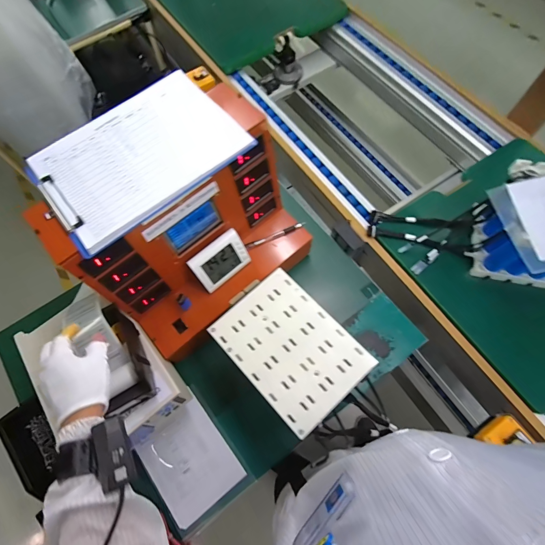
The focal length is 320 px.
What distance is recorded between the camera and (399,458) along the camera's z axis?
31.8cm

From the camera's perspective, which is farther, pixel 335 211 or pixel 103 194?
pixel 335 211

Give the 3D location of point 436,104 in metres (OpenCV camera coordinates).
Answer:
(0.477, -0.488, 0.962)

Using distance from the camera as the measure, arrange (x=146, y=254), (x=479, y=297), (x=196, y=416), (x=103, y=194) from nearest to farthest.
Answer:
(x=103, y=194) < (x=146, y=254) < (x=196, y=416) < (x=479, y=297)

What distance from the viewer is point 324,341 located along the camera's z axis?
21.03 inches

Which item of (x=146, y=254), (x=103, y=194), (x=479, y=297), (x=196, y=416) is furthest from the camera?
(x=479, y=297)

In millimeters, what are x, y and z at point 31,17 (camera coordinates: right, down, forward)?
(-755, -795, 996)

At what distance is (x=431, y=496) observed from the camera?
0.820 ft

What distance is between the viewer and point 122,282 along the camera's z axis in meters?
0.546

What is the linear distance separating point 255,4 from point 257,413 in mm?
1407

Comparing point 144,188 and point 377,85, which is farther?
point 377,85

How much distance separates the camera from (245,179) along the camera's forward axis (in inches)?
23.50

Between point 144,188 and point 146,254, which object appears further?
point 146,254

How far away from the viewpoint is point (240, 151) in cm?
51.7

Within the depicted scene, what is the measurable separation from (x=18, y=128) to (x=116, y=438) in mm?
1244

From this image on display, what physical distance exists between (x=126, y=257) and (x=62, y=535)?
0.370 metres

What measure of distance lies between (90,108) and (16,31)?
0.966ft

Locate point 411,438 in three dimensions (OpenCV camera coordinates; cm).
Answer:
(15.8, 19.0, 35.7)

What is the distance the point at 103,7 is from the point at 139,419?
1649mm

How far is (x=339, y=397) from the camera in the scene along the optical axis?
49.8 centimetres

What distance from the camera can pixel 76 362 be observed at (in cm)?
39.6

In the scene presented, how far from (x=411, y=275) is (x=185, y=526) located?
67.9 cm

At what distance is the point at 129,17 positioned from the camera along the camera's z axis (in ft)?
4.019
